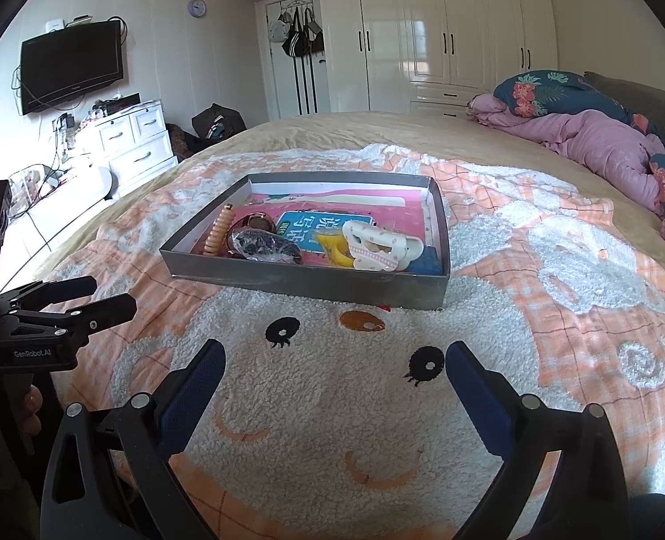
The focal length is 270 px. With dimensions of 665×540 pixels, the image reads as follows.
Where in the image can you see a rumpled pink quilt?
[605, 147]

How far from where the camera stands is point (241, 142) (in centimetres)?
94.0

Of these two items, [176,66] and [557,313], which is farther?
[176,66]

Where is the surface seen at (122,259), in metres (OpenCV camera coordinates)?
(-0.327, -0.015, 0.331)

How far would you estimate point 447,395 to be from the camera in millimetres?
153

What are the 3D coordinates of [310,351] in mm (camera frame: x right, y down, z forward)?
(-17, 61, 197)

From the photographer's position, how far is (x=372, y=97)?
2266 millimetres

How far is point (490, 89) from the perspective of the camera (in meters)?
1.847

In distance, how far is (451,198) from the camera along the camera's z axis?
0.381m

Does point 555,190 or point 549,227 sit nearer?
point 549,227

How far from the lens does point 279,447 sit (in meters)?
0.134

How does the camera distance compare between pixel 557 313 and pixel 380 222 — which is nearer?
pixel 557 313

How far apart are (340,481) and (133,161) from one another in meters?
1.737

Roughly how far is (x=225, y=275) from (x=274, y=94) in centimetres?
359.7

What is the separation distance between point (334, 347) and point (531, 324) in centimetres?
16.4

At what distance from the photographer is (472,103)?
1.163 meters

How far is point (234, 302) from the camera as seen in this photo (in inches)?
9.75
